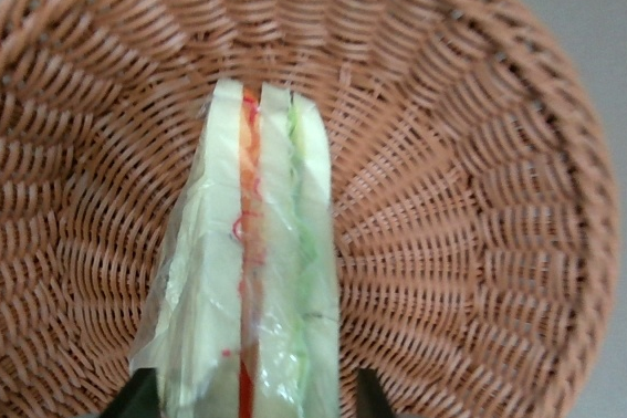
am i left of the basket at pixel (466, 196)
Yes
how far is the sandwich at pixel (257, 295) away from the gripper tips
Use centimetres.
5.4 cm
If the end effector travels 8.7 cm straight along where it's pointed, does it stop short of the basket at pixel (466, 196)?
No
